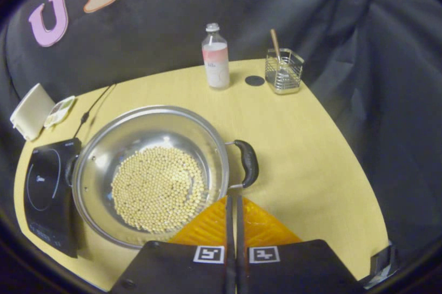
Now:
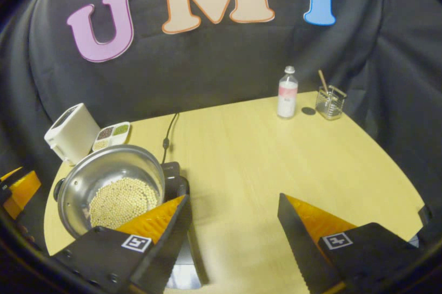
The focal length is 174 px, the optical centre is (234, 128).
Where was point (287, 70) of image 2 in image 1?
[208, 28]
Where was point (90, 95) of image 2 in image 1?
[46, 74]
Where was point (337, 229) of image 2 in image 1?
on the gripper
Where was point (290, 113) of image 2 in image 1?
[220, 82]
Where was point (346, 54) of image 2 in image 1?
[322, 15]
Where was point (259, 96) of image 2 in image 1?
[200, 62]
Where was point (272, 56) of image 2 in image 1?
[209, 16]
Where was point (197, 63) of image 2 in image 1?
[123, 33]
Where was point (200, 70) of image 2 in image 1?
[128, 39]
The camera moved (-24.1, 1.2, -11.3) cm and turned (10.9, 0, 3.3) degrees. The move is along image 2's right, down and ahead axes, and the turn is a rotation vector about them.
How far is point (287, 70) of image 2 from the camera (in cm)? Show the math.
Match in image 1: (208, 28)
Lens distortion: too large to triangulate
Depth by eye ≈ 50.3 cm
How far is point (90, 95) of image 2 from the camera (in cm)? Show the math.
Match in image 1: (46, 74)
Lens distortion: too large to triangulate
Depth by eye ≈ 48.7 cm
